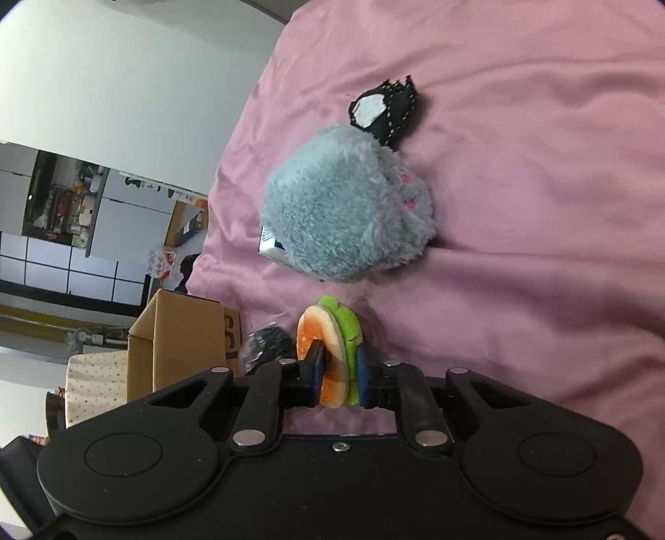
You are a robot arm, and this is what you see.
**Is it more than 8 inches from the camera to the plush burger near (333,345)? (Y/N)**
N

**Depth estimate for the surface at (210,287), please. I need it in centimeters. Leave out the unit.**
36.9

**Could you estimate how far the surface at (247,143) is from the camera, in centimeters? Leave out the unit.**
36.1

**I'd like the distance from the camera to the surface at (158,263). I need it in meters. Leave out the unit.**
2.078

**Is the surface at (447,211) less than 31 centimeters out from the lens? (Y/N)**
Y

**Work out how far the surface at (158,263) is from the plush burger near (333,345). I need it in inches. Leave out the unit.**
94.5

